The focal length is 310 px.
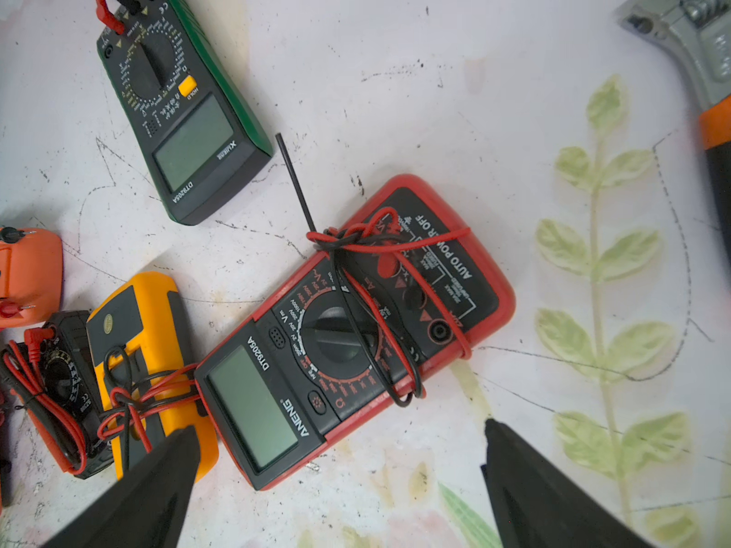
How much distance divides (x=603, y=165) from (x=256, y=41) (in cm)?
23.4

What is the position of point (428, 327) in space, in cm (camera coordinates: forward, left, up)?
(15.3, -3.0, -2.4)

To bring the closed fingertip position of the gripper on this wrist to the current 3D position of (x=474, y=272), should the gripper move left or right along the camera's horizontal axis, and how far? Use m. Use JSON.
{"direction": "right", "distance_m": 0.058}

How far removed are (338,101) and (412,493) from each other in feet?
0.77

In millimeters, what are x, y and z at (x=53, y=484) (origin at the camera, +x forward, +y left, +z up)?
(269, 299, -189)

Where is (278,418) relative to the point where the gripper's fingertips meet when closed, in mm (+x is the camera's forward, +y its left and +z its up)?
(79, 42, -29)

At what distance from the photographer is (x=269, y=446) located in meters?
0.18

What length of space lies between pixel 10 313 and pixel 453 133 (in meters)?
0.37

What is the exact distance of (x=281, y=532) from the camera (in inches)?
8.30

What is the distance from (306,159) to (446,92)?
9.5 centimetres

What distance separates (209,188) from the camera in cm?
19.8

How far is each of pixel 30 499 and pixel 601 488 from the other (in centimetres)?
47.5

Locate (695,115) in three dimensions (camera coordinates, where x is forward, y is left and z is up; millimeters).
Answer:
(160, -155, 70)

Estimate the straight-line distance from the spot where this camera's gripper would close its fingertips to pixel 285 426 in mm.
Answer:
92

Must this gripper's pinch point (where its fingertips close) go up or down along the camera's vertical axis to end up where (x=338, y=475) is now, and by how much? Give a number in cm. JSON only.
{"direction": "down", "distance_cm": 7.3}

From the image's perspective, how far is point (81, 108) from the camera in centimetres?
26.0

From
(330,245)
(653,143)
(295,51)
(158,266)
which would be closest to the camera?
(330,245)

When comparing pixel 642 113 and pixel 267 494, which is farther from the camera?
pixel 267 494

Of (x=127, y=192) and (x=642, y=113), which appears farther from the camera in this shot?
(x=127, y=192)

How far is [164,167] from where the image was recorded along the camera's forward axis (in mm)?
207

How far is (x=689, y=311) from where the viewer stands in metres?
0.16

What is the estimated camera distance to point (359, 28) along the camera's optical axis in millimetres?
198

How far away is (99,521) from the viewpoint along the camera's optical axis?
0.06 meters

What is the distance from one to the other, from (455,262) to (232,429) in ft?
0.52

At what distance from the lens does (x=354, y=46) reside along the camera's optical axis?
0.20 metres

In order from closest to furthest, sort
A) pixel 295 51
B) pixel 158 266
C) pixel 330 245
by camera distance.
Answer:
pixel 330 245
pixel 295 51
pixel 158 266

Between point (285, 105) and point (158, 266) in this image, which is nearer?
point (285, 105)
